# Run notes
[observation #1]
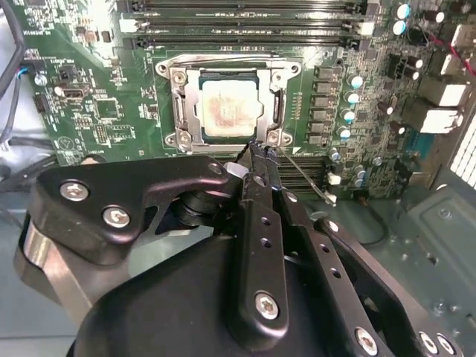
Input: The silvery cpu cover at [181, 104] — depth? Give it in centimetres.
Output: 21.6 cm
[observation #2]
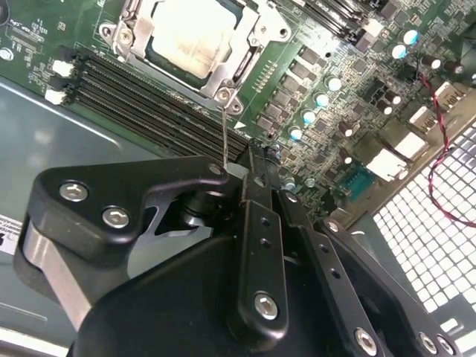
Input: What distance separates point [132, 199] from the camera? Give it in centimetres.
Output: 7.6 cm
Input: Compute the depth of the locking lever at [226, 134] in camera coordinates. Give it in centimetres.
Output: 21.0 cm
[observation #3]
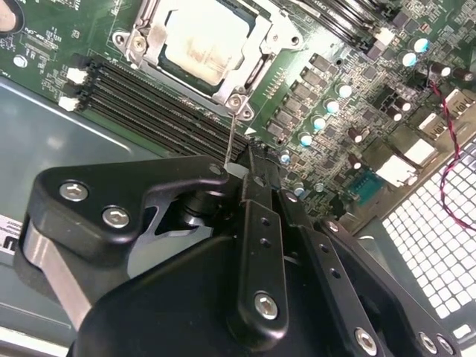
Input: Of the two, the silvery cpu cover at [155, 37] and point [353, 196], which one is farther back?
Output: Point [353, 196]
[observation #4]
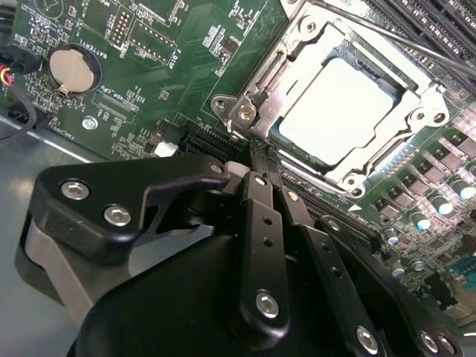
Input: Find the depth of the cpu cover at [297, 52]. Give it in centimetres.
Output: 12.7 cm
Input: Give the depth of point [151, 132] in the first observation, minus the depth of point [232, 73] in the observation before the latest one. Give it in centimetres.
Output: 4.7 cm
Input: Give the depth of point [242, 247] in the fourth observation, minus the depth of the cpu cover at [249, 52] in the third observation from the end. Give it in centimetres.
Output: -10.5 cm
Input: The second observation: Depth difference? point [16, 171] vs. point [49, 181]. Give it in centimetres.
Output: 15.4 cm
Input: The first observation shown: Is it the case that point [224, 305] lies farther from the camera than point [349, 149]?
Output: No
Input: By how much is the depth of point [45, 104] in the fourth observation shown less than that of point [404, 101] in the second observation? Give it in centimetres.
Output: 4.9 cm
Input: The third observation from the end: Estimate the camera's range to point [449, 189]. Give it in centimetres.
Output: 16.4 cm
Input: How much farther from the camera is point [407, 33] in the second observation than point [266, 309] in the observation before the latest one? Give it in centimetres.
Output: 11.1 cm
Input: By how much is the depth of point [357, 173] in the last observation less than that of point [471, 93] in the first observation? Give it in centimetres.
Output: 3.5 cm
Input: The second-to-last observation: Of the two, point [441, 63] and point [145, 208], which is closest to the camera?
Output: Point [145, 208]
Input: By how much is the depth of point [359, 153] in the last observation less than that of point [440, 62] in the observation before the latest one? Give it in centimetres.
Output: 3.6 cm
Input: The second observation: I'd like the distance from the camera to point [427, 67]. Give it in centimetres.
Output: 18.1 cm
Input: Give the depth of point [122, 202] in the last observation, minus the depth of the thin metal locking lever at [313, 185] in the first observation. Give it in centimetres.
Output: -17.8 cm
